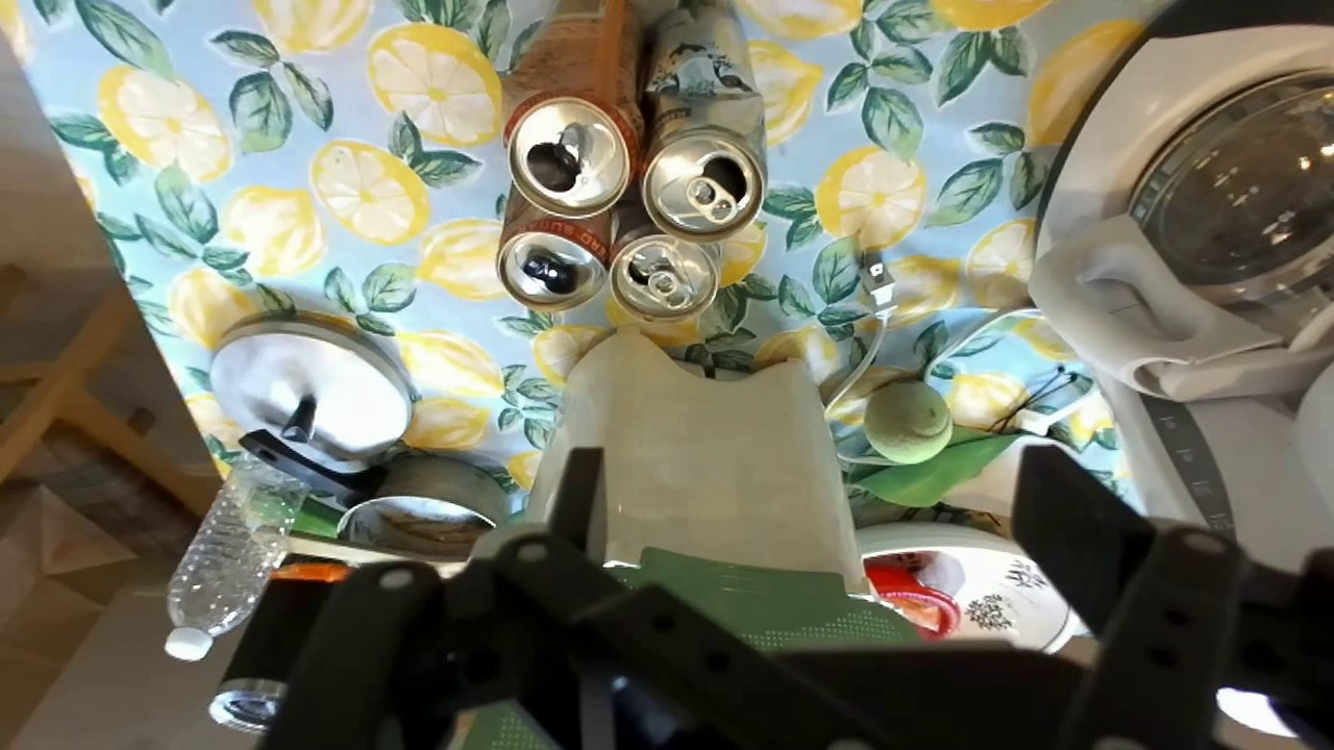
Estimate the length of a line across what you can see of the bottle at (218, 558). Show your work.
Real size: about 6.6 cm
Edge pixels: (191, 543), (265, 584)
Apparent size = sqrt((265 - 191)^2 + (584 - 543)^2) = 85 px
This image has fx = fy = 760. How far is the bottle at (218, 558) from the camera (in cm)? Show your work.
Distance from the camera = focal length * real size / apparent size = 760 * 6.6 / 85 = 59.0 cm
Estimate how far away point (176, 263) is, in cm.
56.5
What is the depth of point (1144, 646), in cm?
8.7
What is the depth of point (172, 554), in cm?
145.2
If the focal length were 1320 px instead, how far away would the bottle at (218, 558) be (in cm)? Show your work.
Distance from the camera = focal length * real size / apparent size = 1320 * 6.6 / 85 = 102.5 cm
